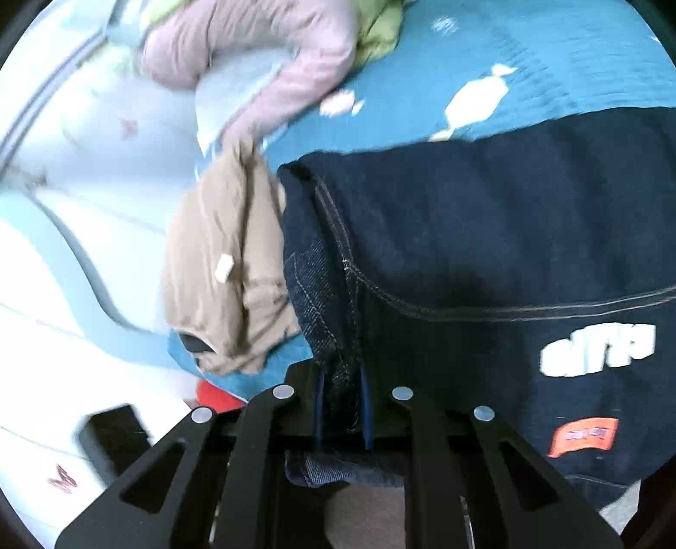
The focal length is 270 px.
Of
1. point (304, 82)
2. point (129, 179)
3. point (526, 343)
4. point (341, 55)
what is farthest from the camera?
point (129, 179)

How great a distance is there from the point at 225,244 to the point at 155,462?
9.90 inches

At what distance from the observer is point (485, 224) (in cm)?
15.5

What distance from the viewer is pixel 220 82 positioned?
0.43 m

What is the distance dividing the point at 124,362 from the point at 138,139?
28.64 inches

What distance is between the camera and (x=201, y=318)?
0.916ft

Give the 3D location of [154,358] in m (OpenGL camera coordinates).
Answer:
(-0.558, -0.253, -0.633)

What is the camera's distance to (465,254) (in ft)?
0.52

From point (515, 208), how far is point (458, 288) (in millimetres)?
70

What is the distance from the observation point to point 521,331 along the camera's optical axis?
0.418ft

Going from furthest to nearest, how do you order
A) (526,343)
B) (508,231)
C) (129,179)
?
(129,179) > (508,231) > (526,343)

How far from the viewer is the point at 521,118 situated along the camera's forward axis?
185 millimetres

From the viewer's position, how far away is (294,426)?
2.42 inches

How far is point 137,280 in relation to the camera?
63.4 cm

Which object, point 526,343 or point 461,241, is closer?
point 526,343

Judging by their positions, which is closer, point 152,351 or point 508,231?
point 508,231

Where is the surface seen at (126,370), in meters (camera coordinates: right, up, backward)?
(-0.621, -0.281, -0.552)

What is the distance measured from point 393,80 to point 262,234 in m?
0.32

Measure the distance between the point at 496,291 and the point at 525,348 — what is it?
4.0 centimetres

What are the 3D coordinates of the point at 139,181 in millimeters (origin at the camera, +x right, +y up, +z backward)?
(-647, 305, -643)

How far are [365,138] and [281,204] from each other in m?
0.15

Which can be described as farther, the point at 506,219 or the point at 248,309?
the point at 248,309

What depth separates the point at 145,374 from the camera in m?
0.60
